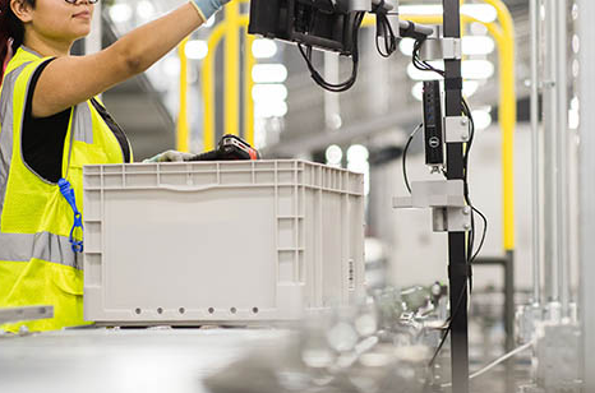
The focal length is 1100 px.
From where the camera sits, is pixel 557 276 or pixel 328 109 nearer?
pixel 557 276

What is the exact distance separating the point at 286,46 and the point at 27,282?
1451 centimetres

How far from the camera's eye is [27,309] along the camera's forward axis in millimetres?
2447

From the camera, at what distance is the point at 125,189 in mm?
2495

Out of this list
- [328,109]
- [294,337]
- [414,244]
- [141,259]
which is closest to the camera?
[294,337]

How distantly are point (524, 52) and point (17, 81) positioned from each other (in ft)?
44.6

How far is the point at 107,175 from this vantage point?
2513 mm

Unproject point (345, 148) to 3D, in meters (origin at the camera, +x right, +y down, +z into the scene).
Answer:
(0.74, -0.74, 16.97)

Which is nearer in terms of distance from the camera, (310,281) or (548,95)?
(310,281)

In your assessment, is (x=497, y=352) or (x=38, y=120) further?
(x=497, y=352)

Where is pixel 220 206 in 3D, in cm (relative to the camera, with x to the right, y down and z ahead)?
(-17, 2, 246)

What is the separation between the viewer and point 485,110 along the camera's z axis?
18.8 m

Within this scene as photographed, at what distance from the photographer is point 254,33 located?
2.64 meters

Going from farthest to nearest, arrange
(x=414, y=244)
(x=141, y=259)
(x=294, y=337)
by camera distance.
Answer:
(x=414, y=244)
(x=141, y=259)
(x=294, y=337)

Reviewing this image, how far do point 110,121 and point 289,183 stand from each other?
0.72m

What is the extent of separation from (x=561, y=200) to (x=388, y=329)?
6.61 feet

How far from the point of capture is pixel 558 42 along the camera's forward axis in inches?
162

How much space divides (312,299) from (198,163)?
15.8 inches

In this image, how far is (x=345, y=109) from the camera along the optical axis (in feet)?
47.7

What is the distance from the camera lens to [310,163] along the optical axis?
97.7 inches

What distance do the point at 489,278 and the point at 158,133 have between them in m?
3.48

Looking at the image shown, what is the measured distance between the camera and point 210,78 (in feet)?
18.6

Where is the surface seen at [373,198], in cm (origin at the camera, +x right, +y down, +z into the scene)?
(136, 3, 1978)
